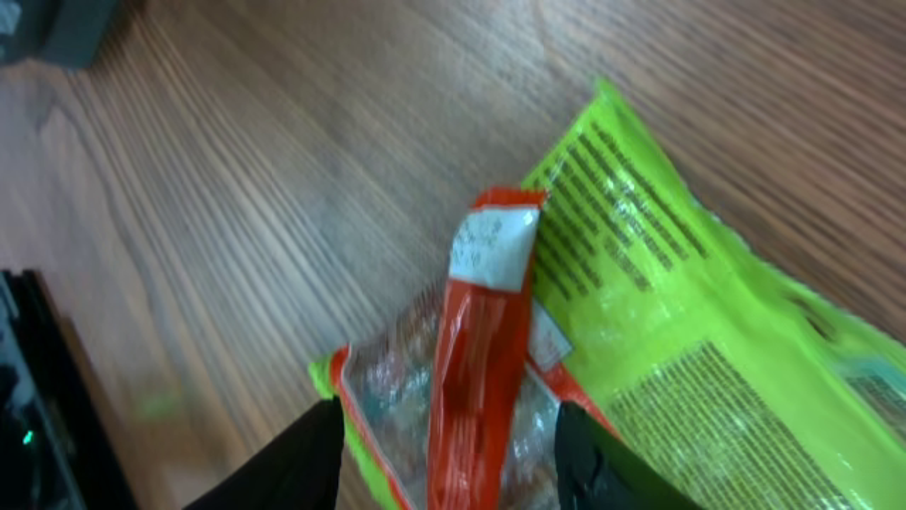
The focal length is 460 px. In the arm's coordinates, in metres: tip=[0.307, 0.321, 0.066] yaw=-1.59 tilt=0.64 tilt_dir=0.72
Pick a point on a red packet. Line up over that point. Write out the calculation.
Red packet: pixel (483, 342)
Spot straight below the gripper: (521, 374)
Error right in the picture ~ -0.010 m
Error up in the picture ~ 0.010 m
Picture right, in the arm's axes = (cos(yaw), sin(yaw)) = (cos(-1.59), sin(-1.59)) = (-0.019, -1.000)
Picture up, in the arm's axes = (-sin(yaw), cos(yaw)) = (1.000, -0.019)
Move = error right * picture right + error up * picture up = -0.010 * (-0.019, -1.000) + 0.010 * (1.000, -0.019) = (0.010, 0.010) m
New position = tip + move = (0.307, 0.321) + (0.010, 0.010) = (0.317, 0.331) m
Distance to move = sqrt(0.010**2 + 0.010**2) = 0.014 m
Lined up already (within 0.02 m)? 0.014 < 0.02, so yes
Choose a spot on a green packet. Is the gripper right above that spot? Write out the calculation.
Green packet: pixel (743, 383)
Spot straight below the gripper: (521, 374)
Error right in the picture ~ 0.059 m
Error up in the picture ~ 0.001 m
Picture right, in the arm's axes = (cos(yaw), sin(yaw)) = (cos(-1.59), sin(-1.59)) = (-0.019, -1.000)
Picture up, in the arm's axes = (-sin(yaw), cos(yaw)) = (1.000, -0.019)
Move = error right * picture right + error up * picture up = 0.059 * (-0.019, -1.000) + 0.001 * (1.000, -0.019) = (0.000, -0.059) m
New position = tip + move = (0.307, 0.321) + (0.000, -0.059) = (0.307, 0.262) m
Distance to move = sqrt(0.000**2 + (-0.059)**2) = 0.059 m
Lined up (within 0.02 m)? 0.059 >= 0.02, so no
